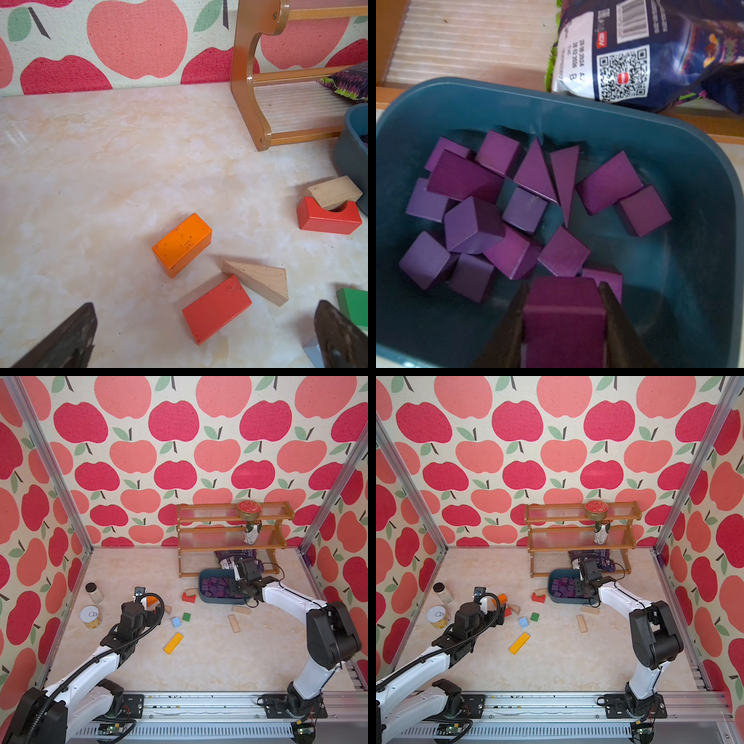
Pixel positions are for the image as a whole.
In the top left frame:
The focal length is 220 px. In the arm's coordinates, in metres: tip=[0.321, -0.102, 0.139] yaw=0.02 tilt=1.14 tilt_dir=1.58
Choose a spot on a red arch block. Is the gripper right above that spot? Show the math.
Red arch block: pixel (329, 217)
Spot straight below the gripper: (201, 340)
Error right in the picture ≈ 0.142 m
Error up in the picture ≈ 0.105 m
Picture right, in the arm's axes = (cos(yaw), sin(yaw)) = (cos(0.02), sin(0.02)) = (1.000, 0.020)
Picture up, in the arm's axes = (-sin(yaw), cos(yaw)) = (-0.020, 1.000)
Move = error right * picture right + error up * picture up = 0.142 * (1.000, 0.020) + 0.105 * (-0.020, 1.000) = (0.140, 0.108) m
Target = tip + move = (0.321, -0.102) + (0.140, 0.108) = (0.461, 0.006) m
Distance to move = sqrt(0.140^2 + 0.108^2) = 0.177 m
Lined up (within 0.02 m)? 0.177 >= 0.02, so no
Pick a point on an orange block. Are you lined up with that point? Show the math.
Orange block: pixel (181, 243)
Spot straight below the gripper: (201, 340)
Error right in the picture ≈ -0.019 m
Error up in the picture ≈ 0.075 m
Picture right, in the arm's axes = (cos(yaw), sin(yaw)) = (cos(0.02), sin(0.02)) = (1.000, 0.020)
Picture up, in the arm's axes = (-sin(yaw), cos(yaw)) = (-0.020, 1.000)
Move = error right * picture right + error up * picture up = -0.019 * (1.000, 0.020) + 0.075 * (-0.020, 1.000) = (-0.021, 0.075) m
Target = tip + move = (0.321, -0.102) + (-0.021, 0.075) = (0.300, -0.027) m
Distance to move = sqrt((-0.021)^2 + 0.075^2) = 0.078 m
Lined up (within 0.02 m)? 0.078 >= 0.02, so no
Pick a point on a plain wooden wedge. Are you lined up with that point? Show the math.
Plain wooden wedge: pixel (260, 280)
Spot straight below the gripper: (201, 340)
Error right in the picture ≈ 0.055 m
Error up in the picture ≈ 0.042 m
Picture right, in the arm's axes = (cos(yaw), sin(yaw)) = (cos(0.02), sin(0.02)) = (1.000, 0.020)
Picture up, in the arm's axes = (-sin(yaw), cos(yaw)) = (-0.020, 1.000)
Move = error right * picture right + error up * picture up = 0.055 * (1.000, 0.020) + 0.042 * (-0.020, 1.000) = (0.054, 0.043) m
Target = tip + move = (0.321, -0.102) + (0.054, 0.043) = (0.375, -0.059) m
Distance to move = sqrt(0.054^2 + 0.043^2) = 0.069 m
Lined up (within 0.02 m)? 0.069 >= 0.02, so no
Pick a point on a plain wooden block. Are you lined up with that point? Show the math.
Plain wooden block: pixel (333, 195)
Spot straight below the gripper: (201, 340)
Error right in the picture ≈ 0.158 m
Error up in the picture ≈ 0.132 m
Picture right, in the arm's axes = (cos(yaw), sin(yaw)) = (cos(0.02), sin(0.02)) = (1.000, 0.020)
Picture up, in the arm's axes = (-sin(yaw), cos(yaw)) = (-0.020, 1.000)
Move = error right * picture right + error up * picture up = 0.158 * (1.000, 0.020) + 0.132 * (-0.020, 1.000) = (0.155, 0.135) m
Target = tip + move = (0.321, -0.102) + (0.155, 0.135) = (0.476, 0.033) m
Distance to move = sqrt(0.155^2 + 0.135^2) = 0.206 m
Lined up (within 0.02 m)? 0.206 >= 0.02, so no
